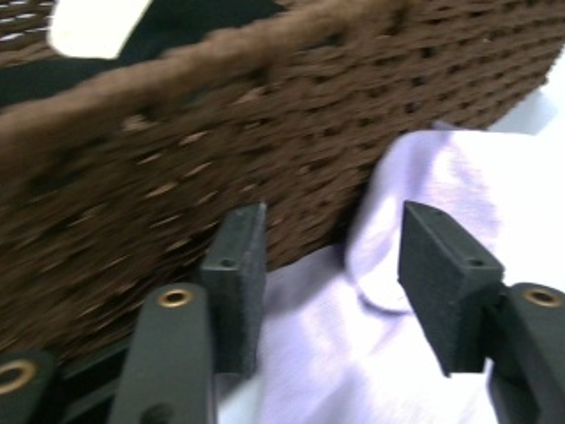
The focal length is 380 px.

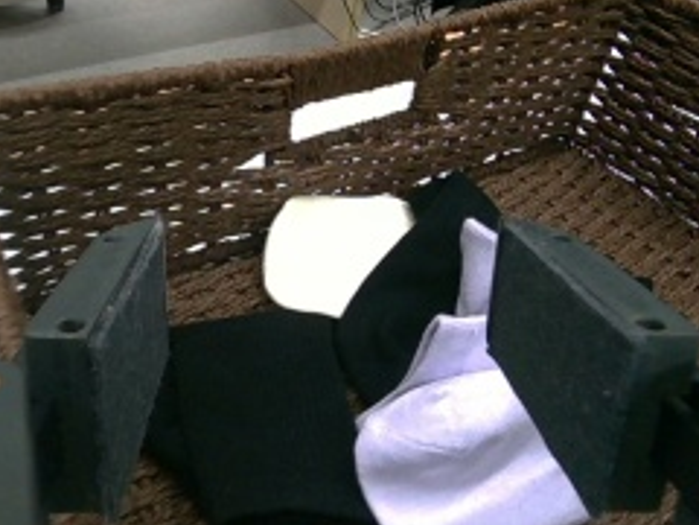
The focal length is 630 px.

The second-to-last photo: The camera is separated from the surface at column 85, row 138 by 0.07 metres.
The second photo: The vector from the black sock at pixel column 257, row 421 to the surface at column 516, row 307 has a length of 0.18 metres.
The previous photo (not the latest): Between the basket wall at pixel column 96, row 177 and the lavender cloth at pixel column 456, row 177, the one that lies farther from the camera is the lavender cloth.
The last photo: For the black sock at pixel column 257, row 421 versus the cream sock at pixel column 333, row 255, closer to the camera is the black sock.
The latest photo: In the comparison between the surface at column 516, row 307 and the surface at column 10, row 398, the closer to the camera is the surface at column 10, row 398.
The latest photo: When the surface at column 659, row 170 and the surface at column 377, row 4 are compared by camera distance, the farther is the surface at column 377, row 4.
